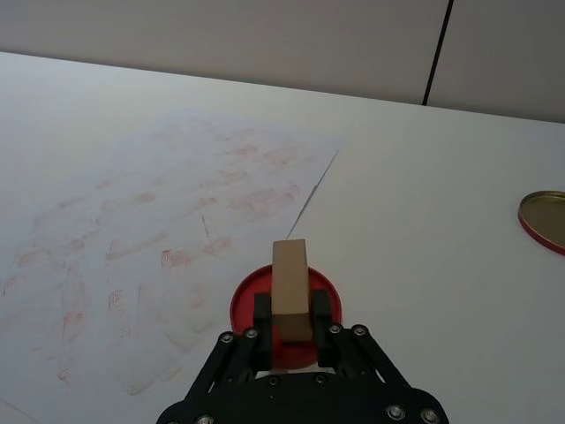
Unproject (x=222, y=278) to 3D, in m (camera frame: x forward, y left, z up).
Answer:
(0.235, 0.039, -0.045)

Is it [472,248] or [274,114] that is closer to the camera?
[472,248]

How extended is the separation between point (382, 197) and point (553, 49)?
0.21 metres

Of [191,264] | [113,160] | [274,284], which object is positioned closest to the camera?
[274,284]

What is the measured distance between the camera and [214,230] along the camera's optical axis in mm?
266

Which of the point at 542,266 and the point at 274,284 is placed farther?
the point at 542,266

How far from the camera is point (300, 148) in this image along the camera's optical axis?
0.33m

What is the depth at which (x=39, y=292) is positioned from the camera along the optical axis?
0.754 ft

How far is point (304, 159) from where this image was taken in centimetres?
31.9

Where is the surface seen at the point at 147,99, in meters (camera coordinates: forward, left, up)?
(0.409, 0.156, 0.133)

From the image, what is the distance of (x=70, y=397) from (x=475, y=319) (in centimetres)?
23.3

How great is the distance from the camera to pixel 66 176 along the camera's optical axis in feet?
1.04

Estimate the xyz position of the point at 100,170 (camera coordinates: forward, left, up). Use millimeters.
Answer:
(321, 167, 39)

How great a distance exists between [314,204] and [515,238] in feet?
0.48

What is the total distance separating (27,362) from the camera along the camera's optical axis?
0.644ft

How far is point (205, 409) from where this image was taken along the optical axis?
3.98 inches

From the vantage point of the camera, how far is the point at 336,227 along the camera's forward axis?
10.38 inches

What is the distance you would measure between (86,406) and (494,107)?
16.91 inches

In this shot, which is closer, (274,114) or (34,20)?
(274,114)

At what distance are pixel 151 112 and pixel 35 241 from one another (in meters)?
0.19

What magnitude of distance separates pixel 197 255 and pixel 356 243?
11.5 centimetres

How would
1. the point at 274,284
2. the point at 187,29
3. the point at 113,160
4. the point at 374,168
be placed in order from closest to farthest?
1. the point at 274,284
2. the point at 374,168
3. the point at 113,160
4. the point at 187,29

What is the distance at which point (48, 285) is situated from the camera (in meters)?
0.23
